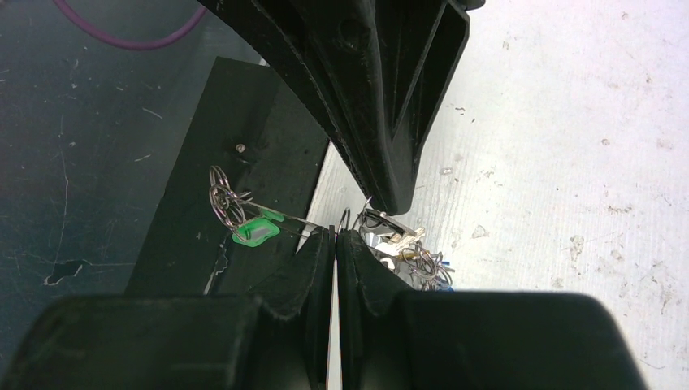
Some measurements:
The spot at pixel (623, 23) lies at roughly 33.8 cm from the camera.
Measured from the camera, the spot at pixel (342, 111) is 11.7 cm away.
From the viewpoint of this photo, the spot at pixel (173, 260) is 30.6 cm away.
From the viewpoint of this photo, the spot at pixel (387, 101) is 12.0 cm away.
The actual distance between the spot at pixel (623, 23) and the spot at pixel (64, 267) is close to 57.2 cm.
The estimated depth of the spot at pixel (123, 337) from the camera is 3.1 cm.
